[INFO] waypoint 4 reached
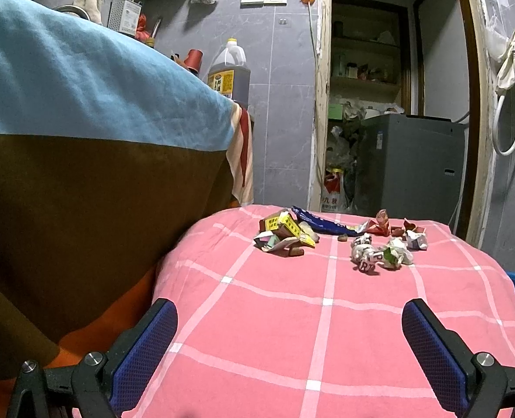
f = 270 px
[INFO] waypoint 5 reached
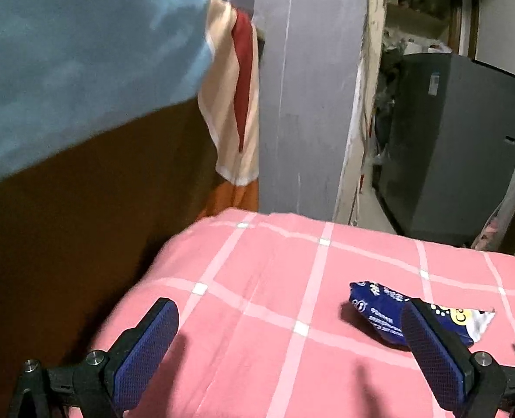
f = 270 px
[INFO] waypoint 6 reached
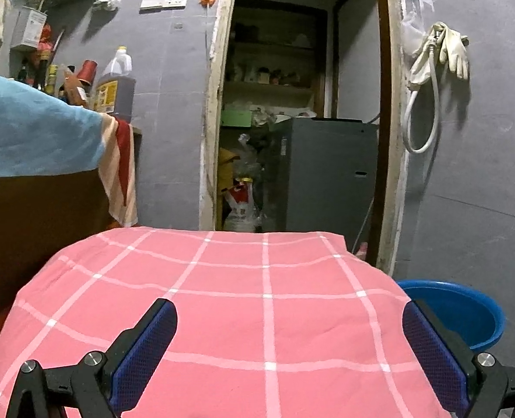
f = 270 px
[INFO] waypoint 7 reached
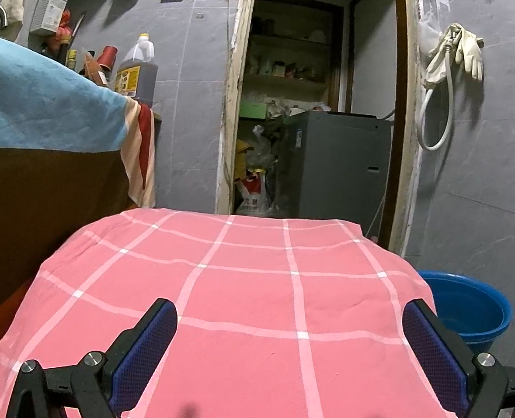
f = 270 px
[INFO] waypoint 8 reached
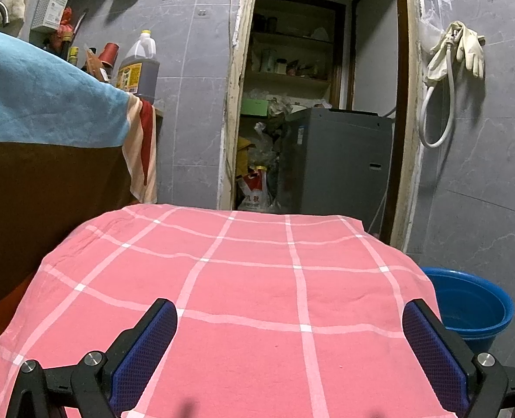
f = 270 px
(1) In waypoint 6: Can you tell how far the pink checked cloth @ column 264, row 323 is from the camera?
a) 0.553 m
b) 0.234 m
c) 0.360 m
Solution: b
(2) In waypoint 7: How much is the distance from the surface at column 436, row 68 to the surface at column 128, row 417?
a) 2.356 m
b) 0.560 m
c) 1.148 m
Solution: c
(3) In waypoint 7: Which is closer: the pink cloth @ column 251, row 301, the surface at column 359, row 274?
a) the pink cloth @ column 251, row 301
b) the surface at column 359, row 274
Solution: a
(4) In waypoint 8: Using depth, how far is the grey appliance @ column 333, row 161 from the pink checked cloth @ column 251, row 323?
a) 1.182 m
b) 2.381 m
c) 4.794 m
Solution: a
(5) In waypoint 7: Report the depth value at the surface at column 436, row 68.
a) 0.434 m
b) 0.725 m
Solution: b
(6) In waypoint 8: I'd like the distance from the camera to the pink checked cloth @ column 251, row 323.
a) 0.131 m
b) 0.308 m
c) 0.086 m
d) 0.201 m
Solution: d
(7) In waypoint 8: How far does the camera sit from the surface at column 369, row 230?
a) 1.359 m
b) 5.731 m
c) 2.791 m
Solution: a
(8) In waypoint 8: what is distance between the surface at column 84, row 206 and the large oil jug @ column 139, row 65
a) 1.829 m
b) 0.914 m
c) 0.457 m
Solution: c
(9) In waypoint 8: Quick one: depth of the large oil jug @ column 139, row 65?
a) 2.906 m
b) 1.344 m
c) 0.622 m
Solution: c
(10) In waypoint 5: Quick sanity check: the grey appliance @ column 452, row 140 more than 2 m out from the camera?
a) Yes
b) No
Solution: b
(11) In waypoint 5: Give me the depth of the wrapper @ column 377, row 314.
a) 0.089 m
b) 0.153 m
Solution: b
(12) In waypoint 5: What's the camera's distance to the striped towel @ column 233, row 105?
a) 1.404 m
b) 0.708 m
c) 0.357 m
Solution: c
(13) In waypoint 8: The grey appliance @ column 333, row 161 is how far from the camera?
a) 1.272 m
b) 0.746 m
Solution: a
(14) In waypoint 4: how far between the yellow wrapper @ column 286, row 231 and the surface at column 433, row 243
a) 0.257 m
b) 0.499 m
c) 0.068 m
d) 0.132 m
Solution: a
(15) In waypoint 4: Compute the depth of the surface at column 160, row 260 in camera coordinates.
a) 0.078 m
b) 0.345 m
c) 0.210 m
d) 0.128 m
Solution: b
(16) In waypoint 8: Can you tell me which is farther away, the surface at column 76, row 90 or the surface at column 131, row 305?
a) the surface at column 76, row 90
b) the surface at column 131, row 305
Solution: a
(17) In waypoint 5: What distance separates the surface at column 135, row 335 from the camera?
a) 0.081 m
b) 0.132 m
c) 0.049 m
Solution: a
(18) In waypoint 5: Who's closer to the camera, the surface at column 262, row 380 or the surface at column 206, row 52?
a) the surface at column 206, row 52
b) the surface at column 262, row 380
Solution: b
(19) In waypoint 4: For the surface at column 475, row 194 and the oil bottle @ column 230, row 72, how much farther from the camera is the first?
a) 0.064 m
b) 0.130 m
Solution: b
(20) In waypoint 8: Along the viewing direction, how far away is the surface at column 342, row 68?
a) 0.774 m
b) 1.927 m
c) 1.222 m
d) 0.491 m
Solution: b
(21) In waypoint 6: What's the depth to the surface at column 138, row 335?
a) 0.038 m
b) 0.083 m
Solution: b
